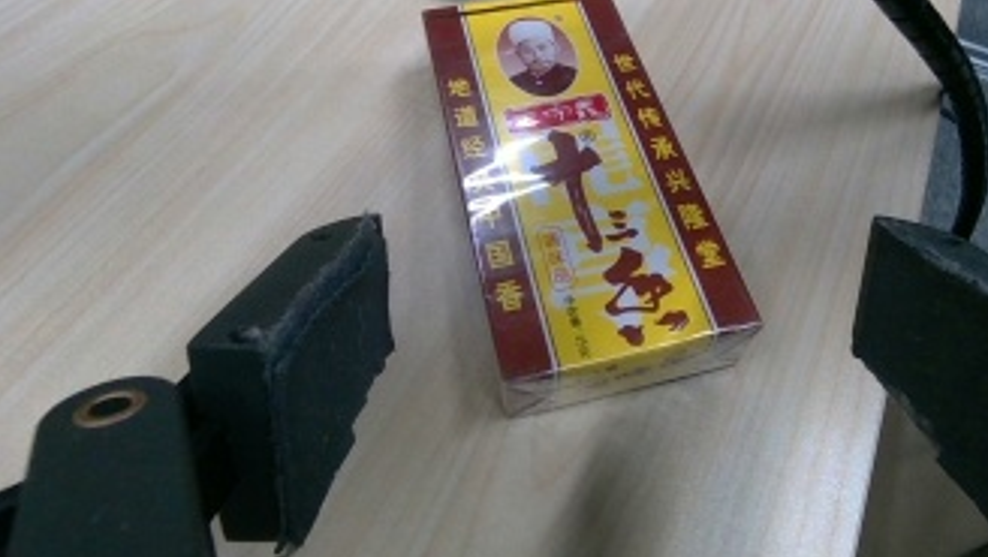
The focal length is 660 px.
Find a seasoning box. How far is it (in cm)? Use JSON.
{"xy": [622, 311], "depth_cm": 14.2}
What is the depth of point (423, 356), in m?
0.16
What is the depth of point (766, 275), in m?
0.18
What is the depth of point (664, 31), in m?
0.23
